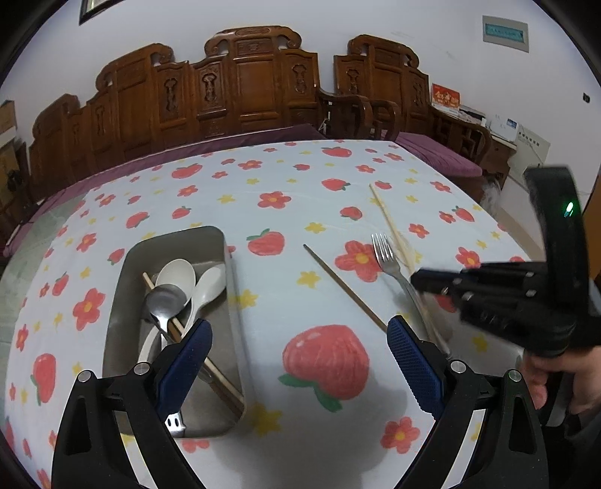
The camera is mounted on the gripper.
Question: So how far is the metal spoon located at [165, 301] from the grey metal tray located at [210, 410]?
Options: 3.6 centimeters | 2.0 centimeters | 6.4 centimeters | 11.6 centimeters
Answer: 11.6 centimeters

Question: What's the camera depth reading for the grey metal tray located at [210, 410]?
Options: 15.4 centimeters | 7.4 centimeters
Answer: 15.4 centimeters

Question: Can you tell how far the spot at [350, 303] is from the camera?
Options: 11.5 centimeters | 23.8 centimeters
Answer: 23.8 centimeters

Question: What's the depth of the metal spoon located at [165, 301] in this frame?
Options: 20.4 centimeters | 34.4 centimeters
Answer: 20.4 centimeters

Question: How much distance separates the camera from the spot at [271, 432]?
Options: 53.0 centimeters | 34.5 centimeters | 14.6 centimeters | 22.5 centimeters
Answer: 14.6 centimeters

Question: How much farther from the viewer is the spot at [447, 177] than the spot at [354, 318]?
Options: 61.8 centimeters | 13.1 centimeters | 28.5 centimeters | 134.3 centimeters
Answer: 61.8 centimeters

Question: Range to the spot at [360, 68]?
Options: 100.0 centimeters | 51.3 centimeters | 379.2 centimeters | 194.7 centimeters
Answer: 100.0 centimeters

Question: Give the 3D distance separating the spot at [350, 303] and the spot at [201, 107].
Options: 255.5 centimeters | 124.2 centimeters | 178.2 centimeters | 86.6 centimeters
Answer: 124.2 centimeters

